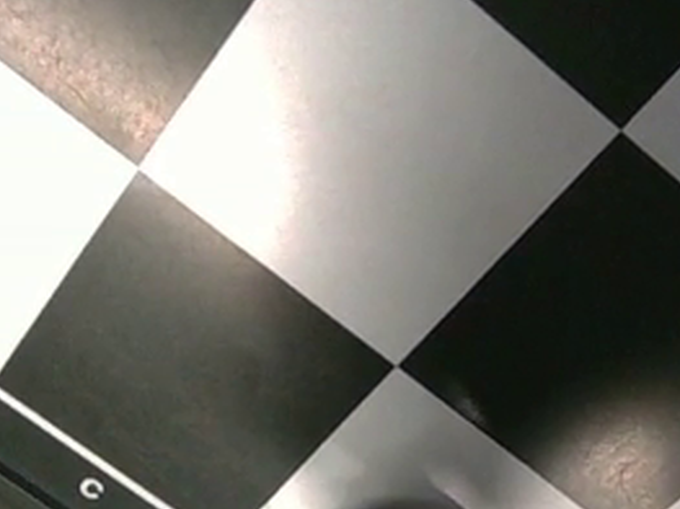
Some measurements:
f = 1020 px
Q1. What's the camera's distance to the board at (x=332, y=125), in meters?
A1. 0.09 m

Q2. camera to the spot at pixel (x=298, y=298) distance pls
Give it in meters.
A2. 0.10 m

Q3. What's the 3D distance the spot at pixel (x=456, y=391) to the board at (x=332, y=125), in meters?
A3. 0.03 m

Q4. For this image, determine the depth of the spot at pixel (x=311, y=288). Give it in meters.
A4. 0.10 m

